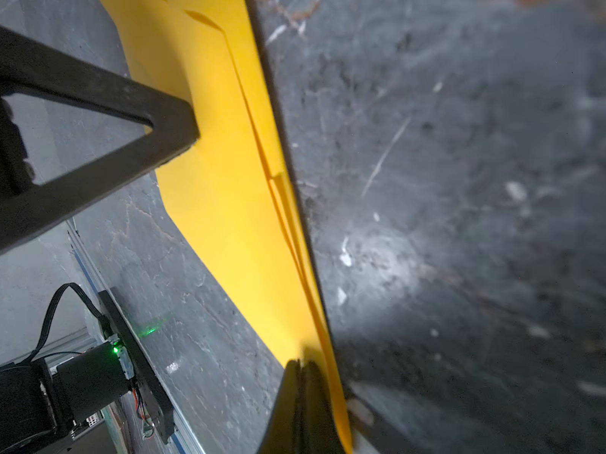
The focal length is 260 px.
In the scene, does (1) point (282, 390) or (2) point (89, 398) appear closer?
(1) point (282, 390)

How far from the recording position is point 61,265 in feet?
1.647

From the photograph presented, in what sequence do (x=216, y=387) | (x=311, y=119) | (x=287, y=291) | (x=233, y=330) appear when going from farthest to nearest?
(x=216, y=387)
(x=233, y=330)
(x=287, y=291)
(x=311, y=119)

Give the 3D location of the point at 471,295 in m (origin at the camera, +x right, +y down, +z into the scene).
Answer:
(0.036, 0.014, 0.054)

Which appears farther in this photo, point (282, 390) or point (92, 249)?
point (92, 249)

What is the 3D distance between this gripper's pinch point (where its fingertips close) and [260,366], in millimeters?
34

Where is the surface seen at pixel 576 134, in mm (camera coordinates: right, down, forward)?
(42, -13, 39)

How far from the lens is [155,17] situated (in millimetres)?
101

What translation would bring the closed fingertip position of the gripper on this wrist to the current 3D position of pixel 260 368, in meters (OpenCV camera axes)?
(-0.019, 0.012, 0.027)

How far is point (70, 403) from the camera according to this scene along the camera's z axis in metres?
0.256

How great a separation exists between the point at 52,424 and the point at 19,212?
0.290m

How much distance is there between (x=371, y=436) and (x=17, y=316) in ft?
2.282

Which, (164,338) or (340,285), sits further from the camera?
(164,338)

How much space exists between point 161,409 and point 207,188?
25.5 cm

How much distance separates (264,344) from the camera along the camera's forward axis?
4.46 inches

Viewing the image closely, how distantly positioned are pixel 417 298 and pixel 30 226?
0.354ft

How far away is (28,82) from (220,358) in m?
0.138

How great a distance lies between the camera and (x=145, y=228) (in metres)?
0.183

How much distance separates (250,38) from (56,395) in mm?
361

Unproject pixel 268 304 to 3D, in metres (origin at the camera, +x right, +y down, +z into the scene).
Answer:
(-0.014, 0.029, 0.101)

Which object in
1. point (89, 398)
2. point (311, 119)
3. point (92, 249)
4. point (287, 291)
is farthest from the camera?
point (92, 249)

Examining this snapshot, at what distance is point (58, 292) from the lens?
0.310 m

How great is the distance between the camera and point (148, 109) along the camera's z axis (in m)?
0.092

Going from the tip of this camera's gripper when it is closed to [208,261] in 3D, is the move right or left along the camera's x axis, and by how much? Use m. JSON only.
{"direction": "left", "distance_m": 0.046}

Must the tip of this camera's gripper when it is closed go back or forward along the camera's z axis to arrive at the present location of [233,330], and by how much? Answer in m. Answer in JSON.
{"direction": "forward", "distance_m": 0.035}

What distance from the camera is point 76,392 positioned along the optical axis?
0.262m

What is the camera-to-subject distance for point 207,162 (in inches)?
4.10
